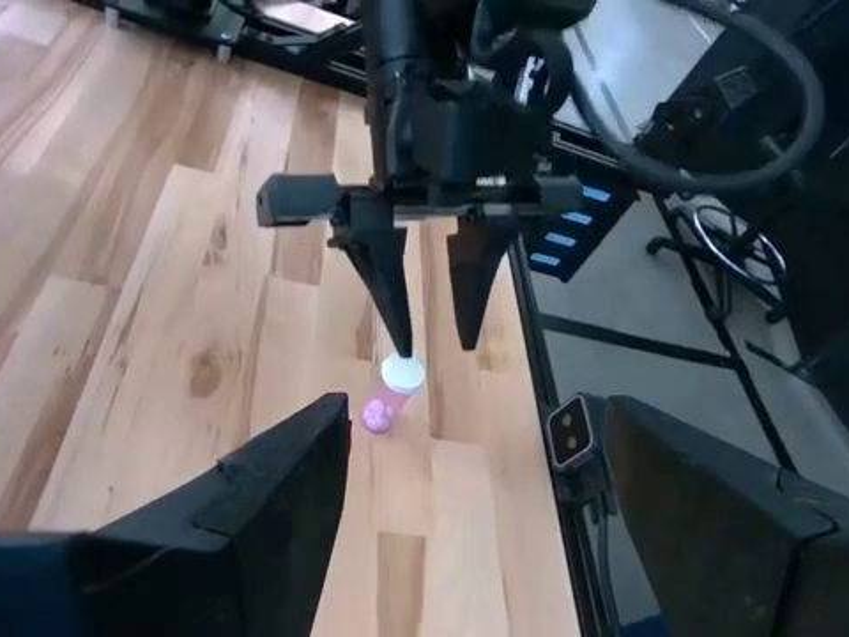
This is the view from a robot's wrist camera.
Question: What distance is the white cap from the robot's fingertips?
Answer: 0.248 m

